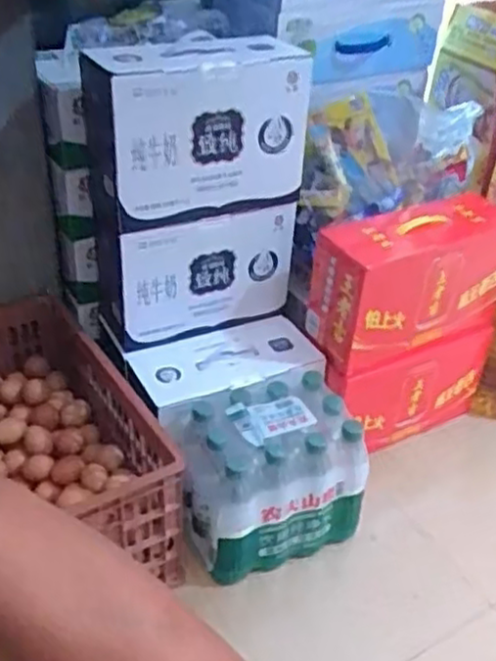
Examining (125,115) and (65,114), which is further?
(65,114)

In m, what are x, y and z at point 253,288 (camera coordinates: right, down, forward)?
(0.010, -0.071, 1.237)

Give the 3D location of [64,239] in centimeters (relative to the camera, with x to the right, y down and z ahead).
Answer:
(-29.9, -14.7, 118.3)

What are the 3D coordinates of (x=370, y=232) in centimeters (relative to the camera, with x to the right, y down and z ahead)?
(18.7, -14.9, 111.3)

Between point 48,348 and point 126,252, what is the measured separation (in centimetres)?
23.4

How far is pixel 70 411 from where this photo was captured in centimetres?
118.5

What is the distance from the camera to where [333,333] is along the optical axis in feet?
3.767

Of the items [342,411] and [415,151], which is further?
[415,151]

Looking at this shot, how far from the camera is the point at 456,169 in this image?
1353 mm

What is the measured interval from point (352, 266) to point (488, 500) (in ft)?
1.495

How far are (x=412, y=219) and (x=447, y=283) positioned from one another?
0.396 feet

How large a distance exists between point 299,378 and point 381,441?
0.857 ft

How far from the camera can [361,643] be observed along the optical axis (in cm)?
98.9

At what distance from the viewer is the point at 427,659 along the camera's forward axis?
99.6cm

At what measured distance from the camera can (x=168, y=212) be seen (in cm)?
106.1

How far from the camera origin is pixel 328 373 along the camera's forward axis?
1.174 meters

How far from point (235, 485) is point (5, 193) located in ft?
1.920

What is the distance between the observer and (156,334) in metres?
1.180

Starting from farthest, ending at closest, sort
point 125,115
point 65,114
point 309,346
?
point 309,346 > point 65,114 > point 125,115

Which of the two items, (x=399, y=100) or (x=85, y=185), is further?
(x=399, y=100)

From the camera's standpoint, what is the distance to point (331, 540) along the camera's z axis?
1090mm

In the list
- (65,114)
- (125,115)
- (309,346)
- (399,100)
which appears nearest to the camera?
(125,115)

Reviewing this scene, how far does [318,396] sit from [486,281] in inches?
14.92
